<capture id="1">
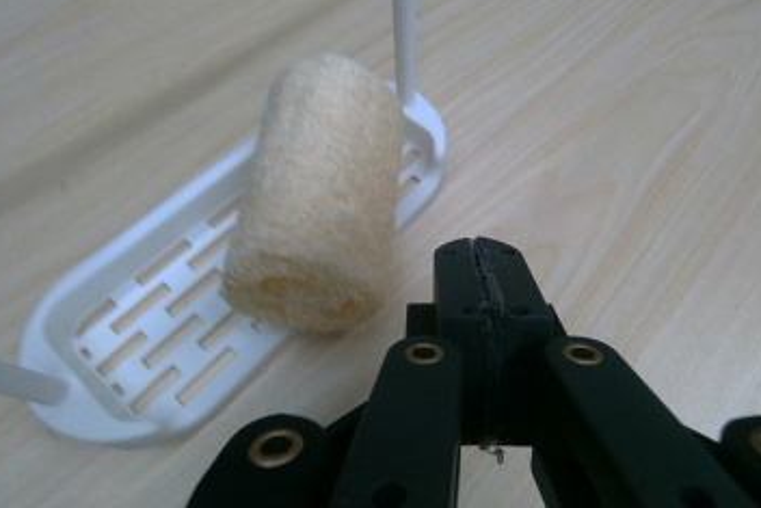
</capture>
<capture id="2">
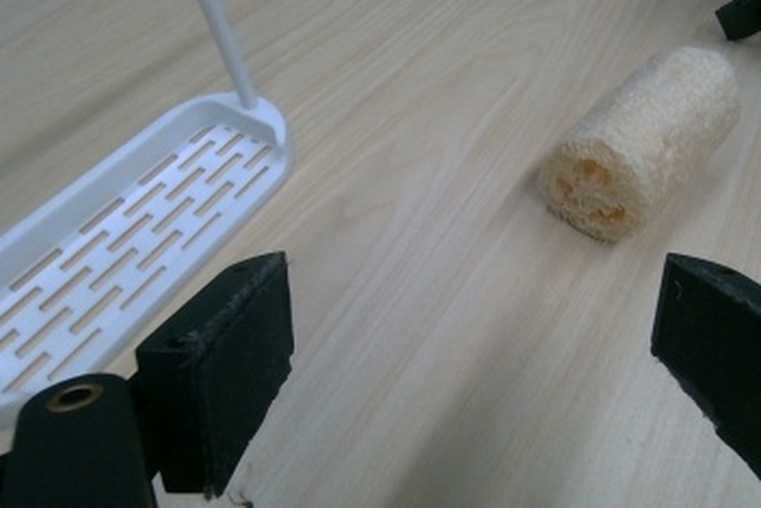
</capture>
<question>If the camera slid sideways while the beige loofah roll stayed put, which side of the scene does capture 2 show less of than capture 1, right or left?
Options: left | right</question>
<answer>right</answer>
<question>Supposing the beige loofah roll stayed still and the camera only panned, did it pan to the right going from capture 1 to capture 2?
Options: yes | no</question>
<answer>no</answer>
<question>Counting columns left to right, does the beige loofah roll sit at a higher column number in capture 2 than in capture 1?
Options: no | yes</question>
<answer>yes</answer>
